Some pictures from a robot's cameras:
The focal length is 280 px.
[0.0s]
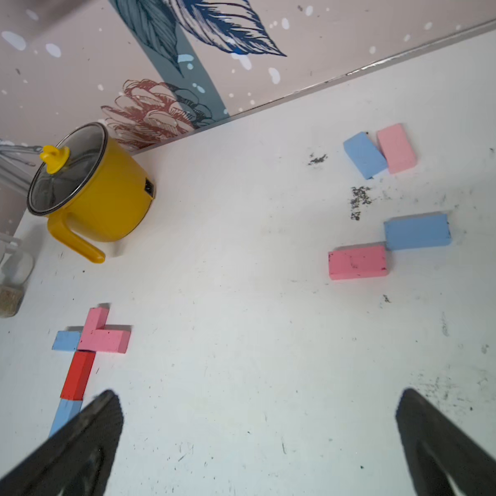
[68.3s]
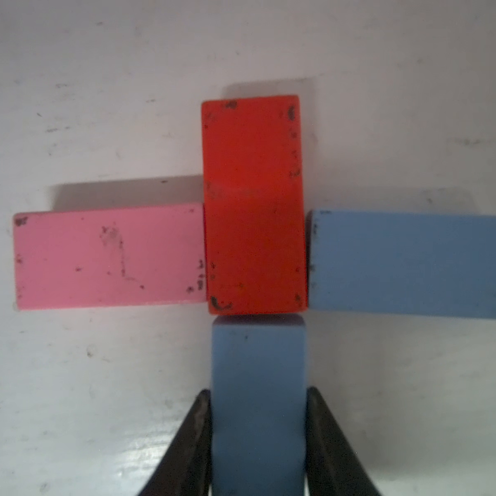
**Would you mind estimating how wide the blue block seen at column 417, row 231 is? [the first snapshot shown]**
35 mm

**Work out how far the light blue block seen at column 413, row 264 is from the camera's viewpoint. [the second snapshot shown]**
81 mm

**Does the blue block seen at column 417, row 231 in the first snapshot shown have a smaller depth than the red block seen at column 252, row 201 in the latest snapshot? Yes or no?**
No

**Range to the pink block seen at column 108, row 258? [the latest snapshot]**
84 mm

